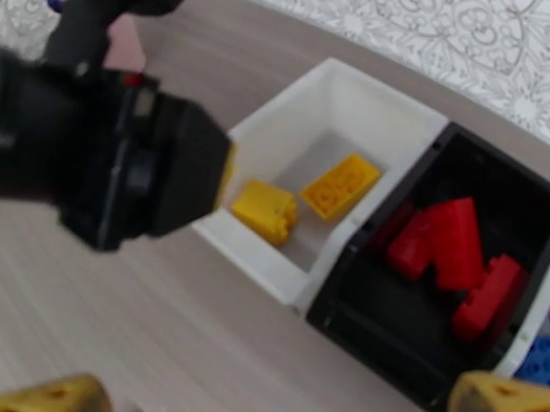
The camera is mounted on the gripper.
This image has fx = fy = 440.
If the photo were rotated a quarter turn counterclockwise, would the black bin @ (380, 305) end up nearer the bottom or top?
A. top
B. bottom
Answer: A
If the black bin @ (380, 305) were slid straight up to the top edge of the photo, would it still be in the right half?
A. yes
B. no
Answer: A
